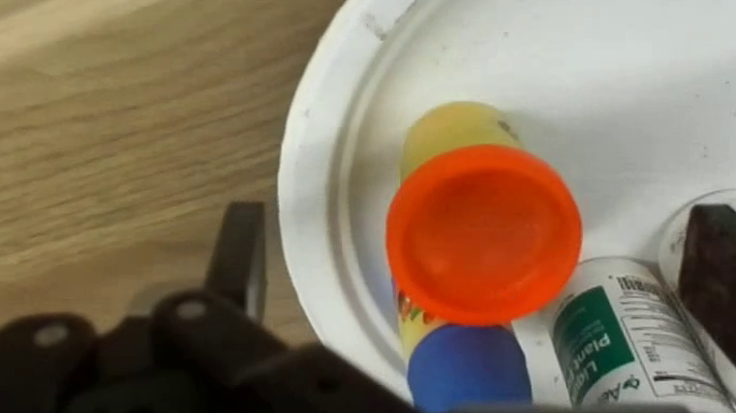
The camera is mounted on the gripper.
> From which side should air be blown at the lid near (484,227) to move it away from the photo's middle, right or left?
left
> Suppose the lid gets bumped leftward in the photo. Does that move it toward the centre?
yes
